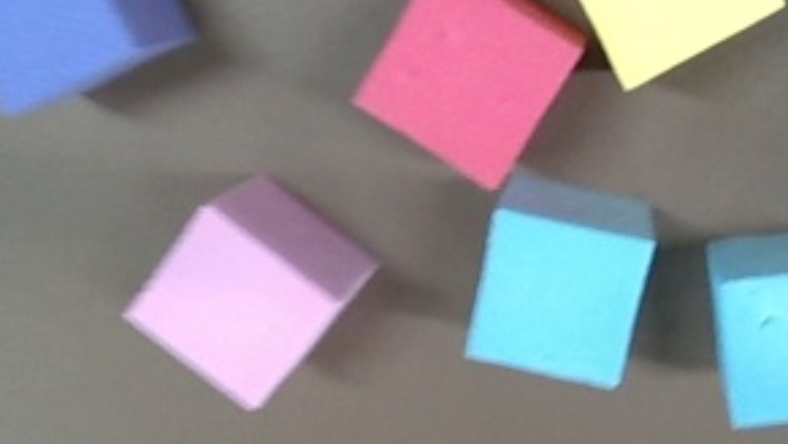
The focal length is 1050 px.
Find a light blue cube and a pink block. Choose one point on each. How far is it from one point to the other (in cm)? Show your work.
Light blue cube: pixel (570, 250), depth ≈ 38.6 cm
Pink block: pixel (264, 272), depth ≈ 39.9 cm
Difference in the image plane ≈ 11.6 cm
Depth difference = 39.9 − 38.6 = 1.3 cm
Straight-line distance = √(difference in the image plane² + depth difference²) = √(11.6² + 1.3²) = 11.7 cm
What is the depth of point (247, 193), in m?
0.425
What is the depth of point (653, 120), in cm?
42.9
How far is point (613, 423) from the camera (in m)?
0.475
